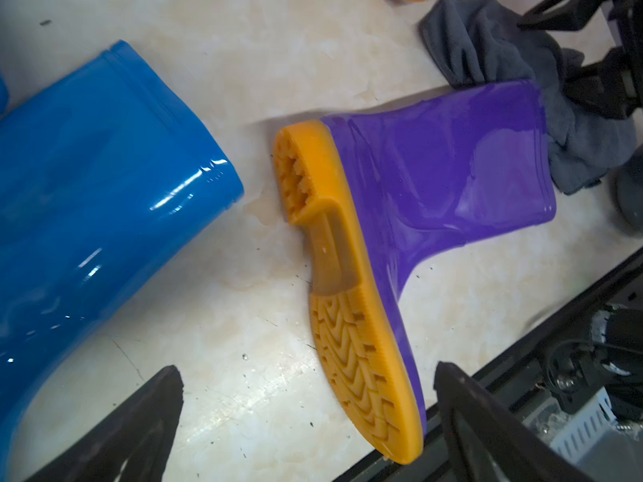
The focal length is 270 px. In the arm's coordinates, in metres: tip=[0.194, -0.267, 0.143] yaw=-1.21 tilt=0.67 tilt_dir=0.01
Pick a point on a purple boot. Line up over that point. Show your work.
Purple boot: at (426, 178)
Where the gripper would land: (262, 324)
Gap right in the picture ~ 0.143 m
Gap up in the picture ~ 0.118 m
Picture right, in the arm's axes = (cos(yaw), sin(yaw)) = (cos(-1.21), sin(-1.21)) = (0.353, -0.936)
Picture up, in the arm's axes = (-sin(yaw), cos(yaw)) = (0.936, 0.353)
Move = gap right * picture right + gap up * picture up = 0.143 * (0.353, -0.936) + 0.118 * (0.936, 0.353) = (0.161, -0.092) m
Goal = tip + move = (0.194, -0.267) + (0.161, -0.092) = (0.355, -0.359) m
Distance to move = sqrt(0.161**2 + (-0.092)**2) = 0.185 m
Already lined up (within 0.02 m)? 0.185 >= 0.02, so no
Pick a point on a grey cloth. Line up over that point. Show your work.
Grey cloth: at (482, 51)
Where the gripper would land: (262, 324)
Gap right in the picture ~ 0.233 m
Gap up in the picture ~ 0.263 m
Picture right, in the arm's axes = (cos(yaw), sin(yaw)) = (cos(-1.21), sin(-1.21)) = (0.353, -0.936)
Picture up, in the arm's axes = (-sin(yaw), cos(yaw)) = (0.936, 0.353)
Move = gap right * picture right + gap up * picture up = 0.233 * (0.353, -0.936) + 0.263 * (0.936, 0.353) = (0.328, -0.125) m
Goal = tip + move = (0.194, -0.267) + (0.328, -0.125) = (0.522, -0.392) m
Distance to move = sqrt(0.328**2 + (-0.125)**2) = 0.351 m
Already lined up (within 0.02 m)? 0.351 >= 0.02, so no
